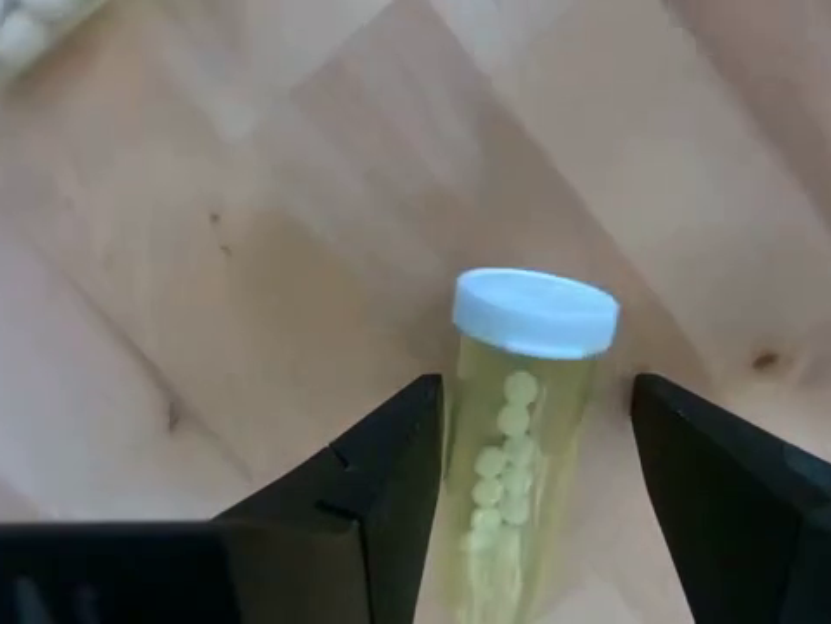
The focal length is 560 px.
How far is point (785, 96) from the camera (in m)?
0.09
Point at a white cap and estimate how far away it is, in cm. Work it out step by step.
Position in the image: (537, 312)
Edge pixels: (454, 304), (615, 323)
Size in the image = sqrt((615 - 454)**2 + (323 - 304)**2) = 162 px
Real size ~ 2.8 cm
Depth = focal length * real size / size in the image = 560 * 2.8 / 162 = 9.7 cm
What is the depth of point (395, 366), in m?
0.11
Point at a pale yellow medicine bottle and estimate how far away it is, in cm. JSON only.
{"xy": [511, 453], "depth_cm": 10.2}
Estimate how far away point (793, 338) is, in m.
0.10
